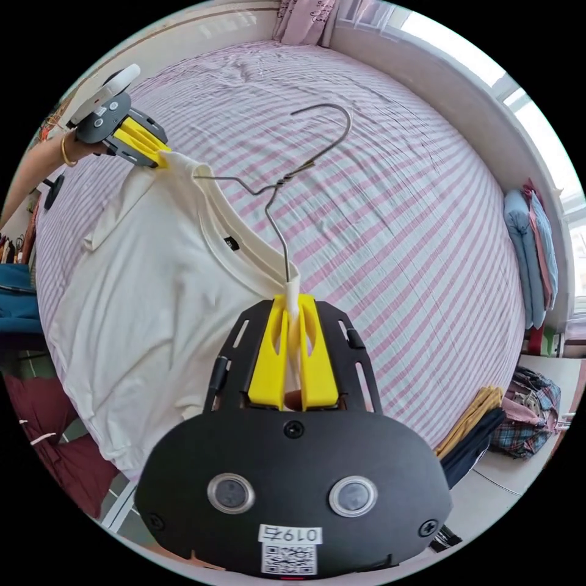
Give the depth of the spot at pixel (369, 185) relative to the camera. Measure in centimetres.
23.2
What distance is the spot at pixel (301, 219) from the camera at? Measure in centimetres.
22.0
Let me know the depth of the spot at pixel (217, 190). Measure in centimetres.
19.7
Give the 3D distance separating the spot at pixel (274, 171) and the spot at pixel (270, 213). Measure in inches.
3.2
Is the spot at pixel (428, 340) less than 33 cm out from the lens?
Yes.
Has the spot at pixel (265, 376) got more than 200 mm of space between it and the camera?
No.
